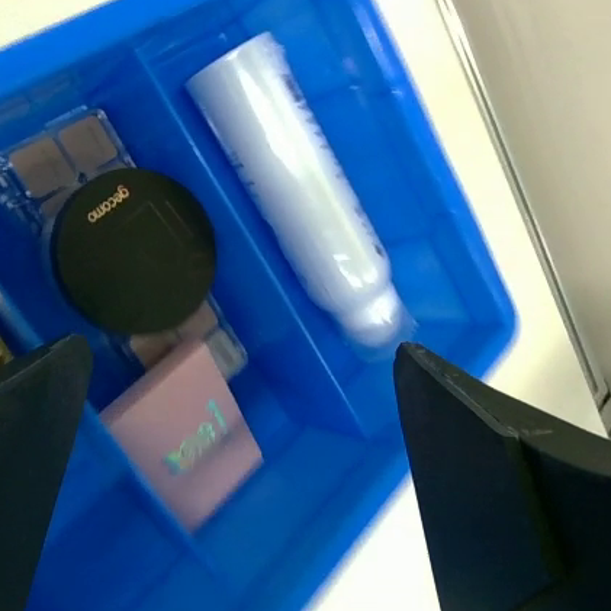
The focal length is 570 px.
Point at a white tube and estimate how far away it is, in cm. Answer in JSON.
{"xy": [298, 203], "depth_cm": 25.4}
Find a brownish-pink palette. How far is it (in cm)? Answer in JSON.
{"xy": [44, 167], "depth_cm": 21.4}
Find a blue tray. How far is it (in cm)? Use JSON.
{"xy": [450, 247], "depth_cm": 25.8}
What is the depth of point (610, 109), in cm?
39.7
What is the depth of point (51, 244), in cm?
19.4
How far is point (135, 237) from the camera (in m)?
0.20
